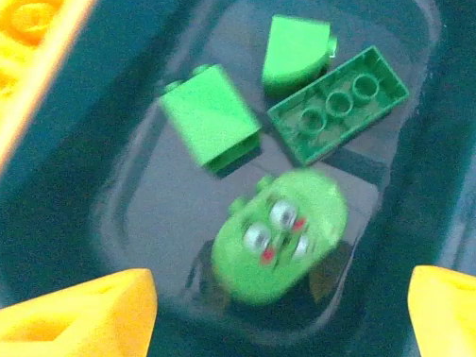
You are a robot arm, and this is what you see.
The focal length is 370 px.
the teal tub located at 468,61 less than 0.3 m from the end effector fingertips
Answer: Yep
